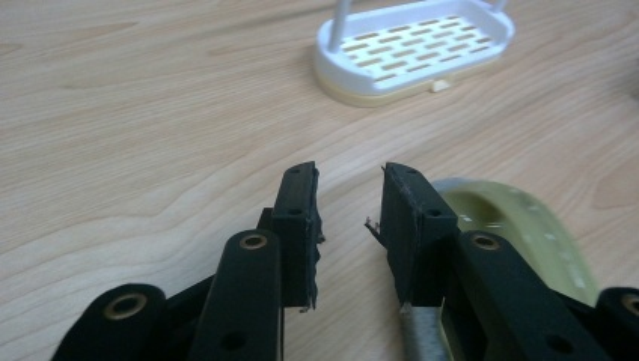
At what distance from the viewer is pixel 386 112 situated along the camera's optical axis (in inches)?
8.86

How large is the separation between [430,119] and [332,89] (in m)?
0.071

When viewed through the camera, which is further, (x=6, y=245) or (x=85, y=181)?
(x=85, y=181)

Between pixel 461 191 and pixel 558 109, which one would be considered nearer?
pixel 461 191

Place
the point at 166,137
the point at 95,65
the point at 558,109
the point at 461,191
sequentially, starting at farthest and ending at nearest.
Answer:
the point at 558,109
the point at 95,65
the point at 166,137
the point at 461,191

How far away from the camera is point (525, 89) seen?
0.845 ft

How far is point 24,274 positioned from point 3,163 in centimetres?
6.8

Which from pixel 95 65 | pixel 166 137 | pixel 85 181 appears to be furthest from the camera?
pixel 95 65

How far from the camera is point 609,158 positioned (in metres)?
0.228

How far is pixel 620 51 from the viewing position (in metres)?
0.310

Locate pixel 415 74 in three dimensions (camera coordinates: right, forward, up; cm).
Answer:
(6.7, 22.8, 7.4)

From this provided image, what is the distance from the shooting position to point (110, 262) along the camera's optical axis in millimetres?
151

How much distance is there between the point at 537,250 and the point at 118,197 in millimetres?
194

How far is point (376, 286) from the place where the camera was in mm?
160

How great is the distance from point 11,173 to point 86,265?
0.070m

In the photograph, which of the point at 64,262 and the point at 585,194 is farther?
the point at 585,194

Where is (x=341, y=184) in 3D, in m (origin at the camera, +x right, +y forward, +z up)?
(0.012, 0.189, -0.002)

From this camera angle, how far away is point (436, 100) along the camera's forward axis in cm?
23.7

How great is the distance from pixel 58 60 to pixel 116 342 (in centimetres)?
24.0

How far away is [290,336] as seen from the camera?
14.3cm

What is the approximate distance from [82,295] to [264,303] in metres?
0.131

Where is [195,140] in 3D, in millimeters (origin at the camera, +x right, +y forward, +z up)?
(-74, 193, 24)

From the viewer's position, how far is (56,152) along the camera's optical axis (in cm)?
17.8
